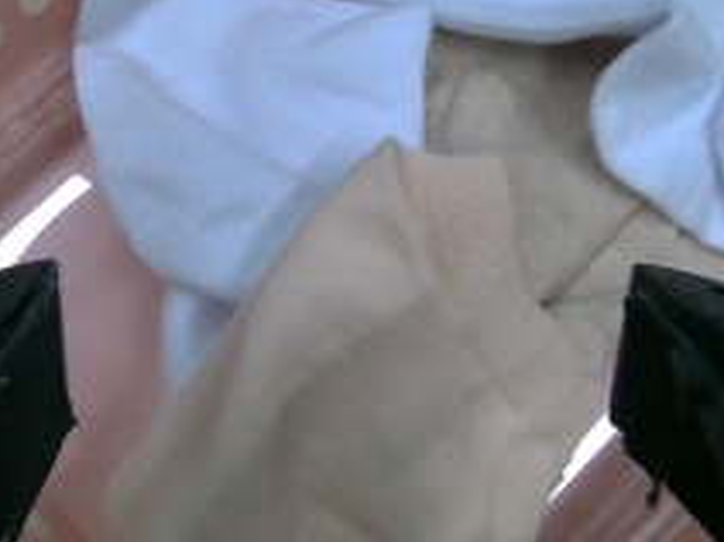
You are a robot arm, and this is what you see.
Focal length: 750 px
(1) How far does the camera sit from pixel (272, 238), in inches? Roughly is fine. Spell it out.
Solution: six inches
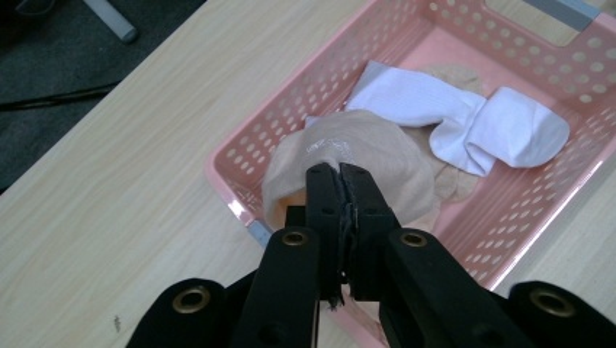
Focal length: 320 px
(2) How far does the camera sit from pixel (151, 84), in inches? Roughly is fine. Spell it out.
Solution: fifteen inches
